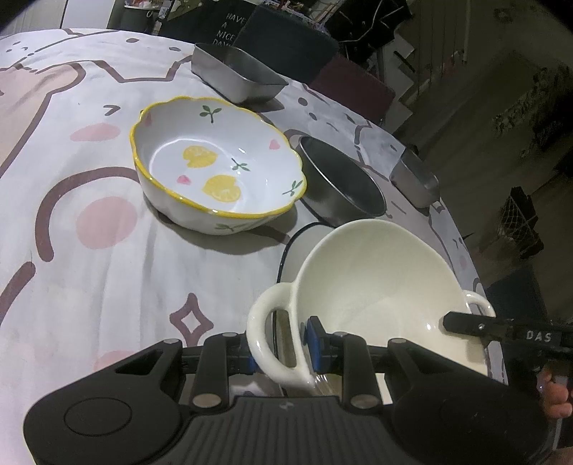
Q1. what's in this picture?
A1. A wrist camera view of a black gripper at a table with a patterned white cloth, with a cream two-handled vessel tipped up close to it and a yellow-rimmed bowl and several dark metal bowls behind.

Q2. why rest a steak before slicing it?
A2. Resting helps the meat hold on to more of its juices when it's cut.

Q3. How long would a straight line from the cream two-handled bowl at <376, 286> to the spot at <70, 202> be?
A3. 24.7 centimetres

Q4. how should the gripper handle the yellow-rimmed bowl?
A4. Grip it gently by the rim and keep it level, since it could chip if it's ceramic.

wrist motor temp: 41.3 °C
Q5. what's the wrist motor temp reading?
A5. 41.3 °C

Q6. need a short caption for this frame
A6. Robot gripper among bowls on a patterned tablecloth.

